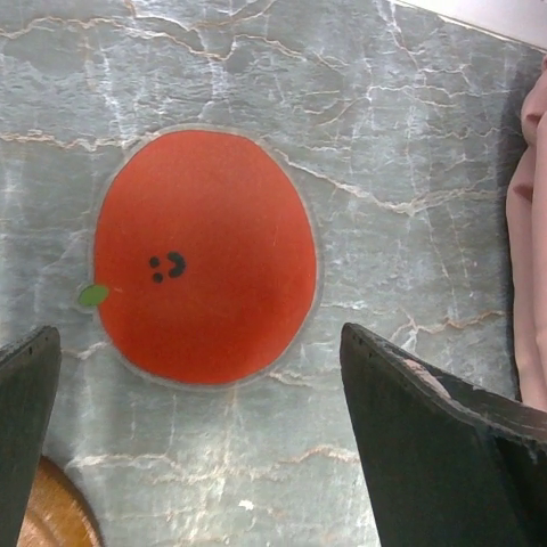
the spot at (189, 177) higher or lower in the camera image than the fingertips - Higher.
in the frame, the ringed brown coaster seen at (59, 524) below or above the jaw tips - Below.
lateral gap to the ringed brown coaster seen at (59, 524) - Left by 4.3 cm.
